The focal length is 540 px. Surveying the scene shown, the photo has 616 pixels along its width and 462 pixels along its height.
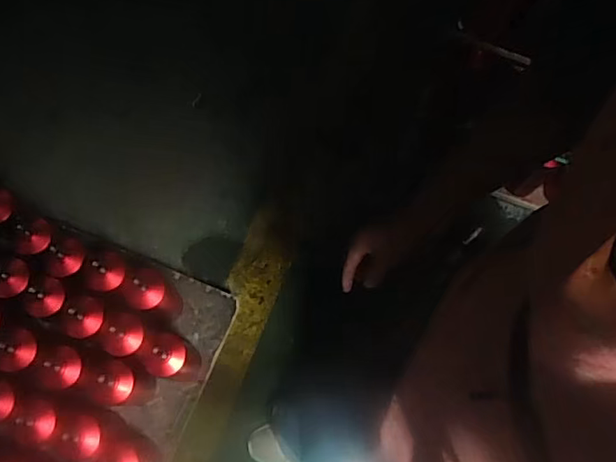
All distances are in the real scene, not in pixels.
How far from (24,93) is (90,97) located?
140 mm

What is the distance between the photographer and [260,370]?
1.320 meters

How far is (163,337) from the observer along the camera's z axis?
3.428ft

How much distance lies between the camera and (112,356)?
3.344ft

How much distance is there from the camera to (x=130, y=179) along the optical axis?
137.2 cm

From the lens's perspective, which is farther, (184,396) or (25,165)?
(25,165)

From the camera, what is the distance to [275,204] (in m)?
1.429

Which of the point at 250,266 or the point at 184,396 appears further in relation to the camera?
the point at 250,266

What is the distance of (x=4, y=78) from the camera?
3.874ft

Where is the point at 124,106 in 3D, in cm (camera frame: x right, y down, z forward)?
(-44.5, -30.2, 130.8)

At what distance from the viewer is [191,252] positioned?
1.385m

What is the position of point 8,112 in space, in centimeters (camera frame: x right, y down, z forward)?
(-68.7, -27.3, 123.7)

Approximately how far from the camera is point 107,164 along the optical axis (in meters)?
1.365

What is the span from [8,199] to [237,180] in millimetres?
524

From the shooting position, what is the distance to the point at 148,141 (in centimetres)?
135.5

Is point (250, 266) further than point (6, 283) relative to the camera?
Yes

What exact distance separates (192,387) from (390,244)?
28.48 inches

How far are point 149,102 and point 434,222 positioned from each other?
0.921 metres

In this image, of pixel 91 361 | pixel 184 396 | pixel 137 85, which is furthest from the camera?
pixel 137 85

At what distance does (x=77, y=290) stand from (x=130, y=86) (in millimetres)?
509

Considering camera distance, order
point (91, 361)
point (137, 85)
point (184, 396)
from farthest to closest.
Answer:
point (137, 85), point (184, 396), point (91, 361)

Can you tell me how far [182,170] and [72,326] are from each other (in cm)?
49.9

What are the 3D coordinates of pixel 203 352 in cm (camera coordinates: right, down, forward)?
(-23.0, 26.9, 118.8)
